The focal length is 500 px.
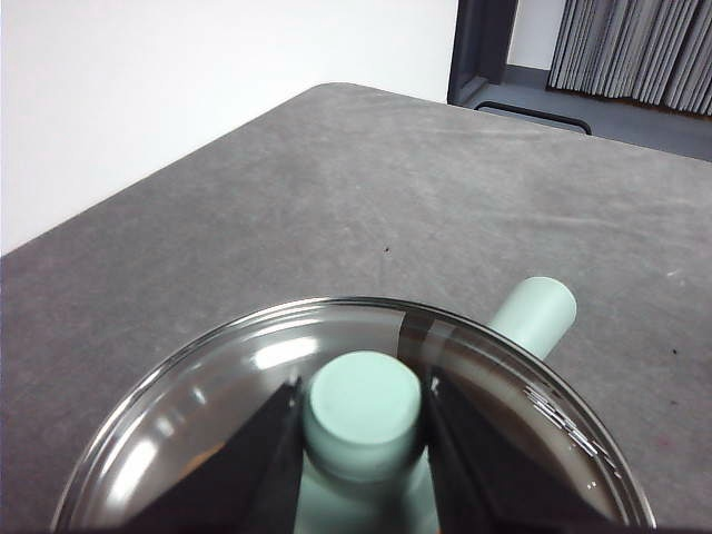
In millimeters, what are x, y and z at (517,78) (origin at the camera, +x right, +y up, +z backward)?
(965, 1192, -3195)

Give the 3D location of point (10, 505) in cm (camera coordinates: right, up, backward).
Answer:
(-19.5, -13.1, -27.7)

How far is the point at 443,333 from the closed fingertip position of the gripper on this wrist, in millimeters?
71

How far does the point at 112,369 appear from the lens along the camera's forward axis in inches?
13.84

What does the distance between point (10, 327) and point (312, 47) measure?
565mm

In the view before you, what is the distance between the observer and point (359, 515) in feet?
0.362

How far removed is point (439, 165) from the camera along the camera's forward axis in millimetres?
607

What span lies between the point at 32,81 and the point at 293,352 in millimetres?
396

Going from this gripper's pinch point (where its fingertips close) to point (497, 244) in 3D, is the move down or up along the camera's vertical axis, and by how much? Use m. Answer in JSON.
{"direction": "up", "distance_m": 0.052}

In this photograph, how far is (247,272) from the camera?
439 millimetres

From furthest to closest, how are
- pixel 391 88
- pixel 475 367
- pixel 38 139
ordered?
pixel 391 88 → pixel 38 139 → pixel 475 367

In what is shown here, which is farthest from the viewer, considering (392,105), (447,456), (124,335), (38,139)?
(392,105)

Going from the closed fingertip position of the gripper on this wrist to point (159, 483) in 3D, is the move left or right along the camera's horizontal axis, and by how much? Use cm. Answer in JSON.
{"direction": "left", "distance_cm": 6.3}

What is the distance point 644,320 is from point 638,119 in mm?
2846

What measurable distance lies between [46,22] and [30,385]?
0.296 m

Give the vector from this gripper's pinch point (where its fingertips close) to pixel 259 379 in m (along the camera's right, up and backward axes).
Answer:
(-0.038, -0.010, -0.054)

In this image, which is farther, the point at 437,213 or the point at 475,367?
the point at 437,213

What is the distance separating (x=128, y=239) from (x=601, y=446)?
433 millimetres

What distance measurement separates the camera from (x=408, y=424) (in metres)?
0.107

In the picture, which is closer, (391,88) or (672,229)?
(672,229)

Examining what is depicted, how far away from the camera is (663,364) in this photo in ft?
1.227

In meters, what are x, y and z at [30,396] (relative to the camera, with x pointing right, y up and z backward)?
(-0.219, -0.085, -0.332)

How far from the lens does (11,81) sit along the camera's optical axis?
410 millimetres

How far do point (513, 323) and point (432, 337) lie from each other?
66 millimetres

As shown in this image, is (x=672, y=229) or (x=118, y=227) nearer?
(x=118, y=227)

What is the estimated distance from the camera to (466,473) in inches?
3.08

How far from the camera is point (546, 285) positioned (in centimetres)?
25.4
